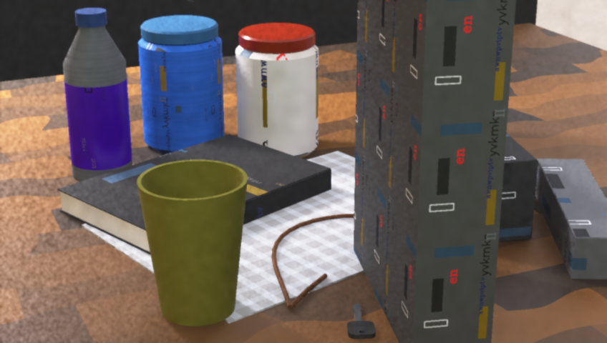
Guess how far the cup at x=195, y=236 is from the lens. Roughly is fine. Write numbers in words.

Seventy-five centimetres

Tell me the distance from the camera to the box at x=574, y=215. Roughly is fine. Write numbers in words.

Eighty-nine centimetres

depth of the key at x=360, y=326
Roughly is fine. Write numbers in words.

Seventy-eight centimetres

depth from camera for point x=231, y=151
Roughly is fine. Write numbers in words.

One hundred eight centimetres

